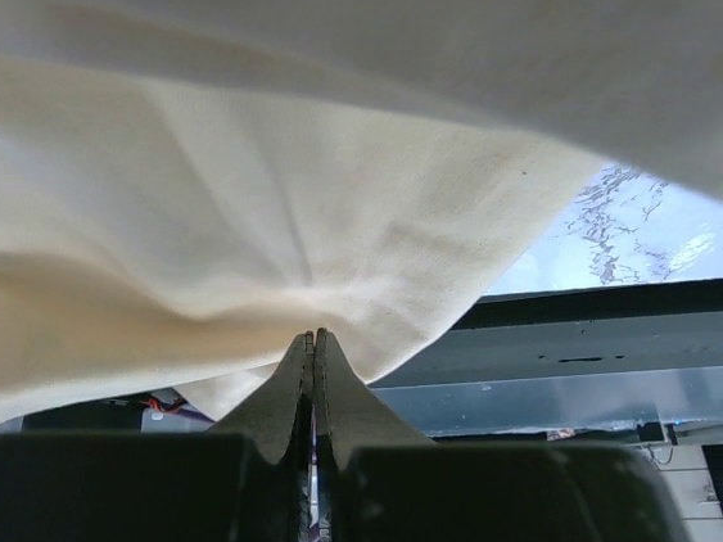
Question: Sideways, where's the cloth at x=171, y=172 compared to the fingertips? Reply in plain English.
Answer: My estimate is 0.031 meters to the left.

Question: How far ahead, along the approach direction, is the cloth at x=171, y=172 from the gripper fingers? Reply in plain English.
Answer: 0.008 meters along the approach axis.

